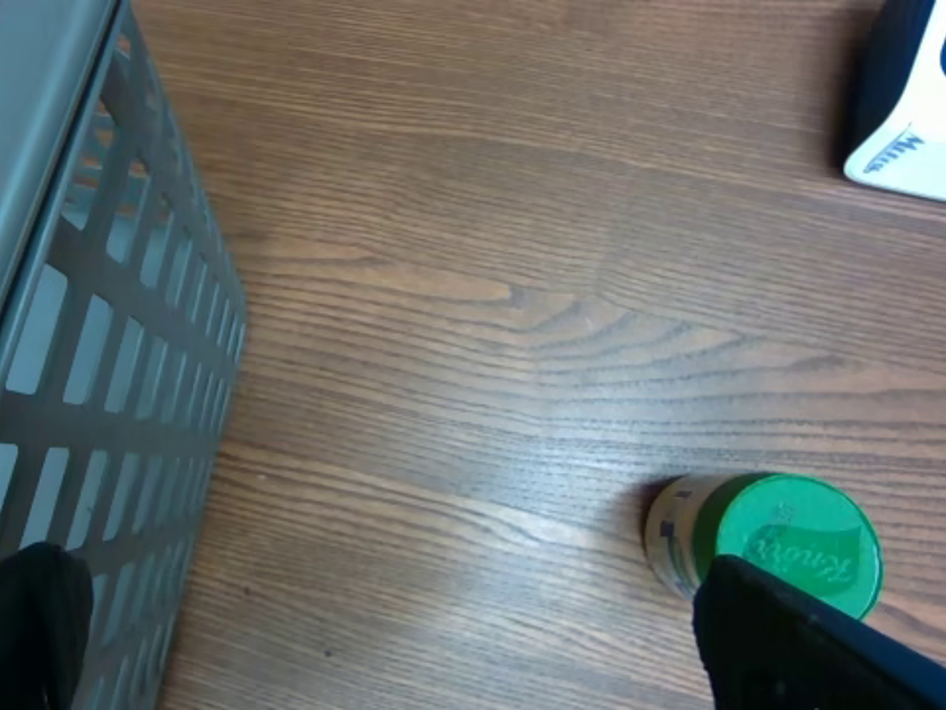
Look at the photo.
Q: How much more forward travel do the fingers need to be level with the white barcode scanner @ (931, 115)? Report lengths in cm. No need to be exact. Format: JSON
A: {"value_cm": 27}
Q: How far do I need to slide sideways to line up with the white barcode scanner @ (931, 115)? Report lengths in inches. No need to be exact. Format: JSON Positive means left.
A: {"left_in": -11}
